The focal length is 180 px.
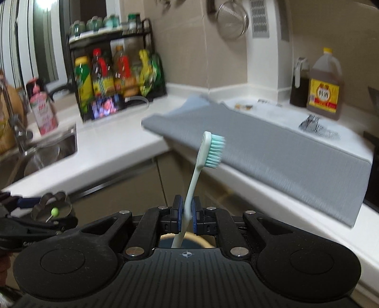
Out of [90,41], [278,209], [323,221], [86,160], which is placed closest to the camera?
[323,221]

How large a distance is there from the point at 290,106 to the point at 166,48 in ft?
1.929

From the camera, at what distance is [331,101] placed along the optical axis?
450mm

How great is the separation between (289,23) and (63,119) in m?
1.158

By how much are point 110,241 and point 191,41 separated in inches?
26.67

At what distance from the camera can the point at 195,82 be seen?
0.644 meters

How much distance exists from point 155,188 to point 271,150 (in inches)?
12.52

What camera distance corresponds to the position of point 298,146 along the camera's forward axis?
1.033 feet

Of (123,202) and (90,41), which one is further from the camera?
(90,41)

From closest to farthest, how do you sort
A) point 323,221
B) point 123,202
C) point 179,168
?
point 323,221
point 123,202
point 179,168

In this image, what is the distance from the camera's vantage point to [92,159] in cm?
37.1

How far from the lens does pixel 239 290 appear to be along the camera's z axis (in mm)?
39

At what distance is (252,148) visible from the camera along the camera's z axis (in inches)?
12.31

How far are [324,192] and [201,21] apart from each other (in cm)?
60.0

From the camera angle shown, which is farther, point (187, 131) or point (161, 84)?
point (161, 84)

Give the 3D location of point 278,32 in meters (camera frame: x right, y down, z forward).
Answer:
(0.334, -0.472, 0.479)

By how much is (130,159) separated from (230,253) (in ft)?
1.208

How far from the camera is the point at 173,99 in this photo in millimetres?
767

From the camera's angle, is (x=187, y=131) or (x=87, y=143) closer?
(x=187, y=131)

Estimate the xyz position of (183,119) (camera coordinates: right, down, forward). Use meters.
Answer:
(-0.016, -0.101, 0.464)

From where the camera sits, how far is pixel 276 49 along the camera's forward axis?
20.28 inches

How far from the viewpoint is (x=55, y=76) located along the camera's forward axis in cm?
69.5

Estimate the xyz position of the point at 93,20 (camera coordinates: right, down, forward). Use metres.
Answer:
(-0.414, -0.597, 0.504)
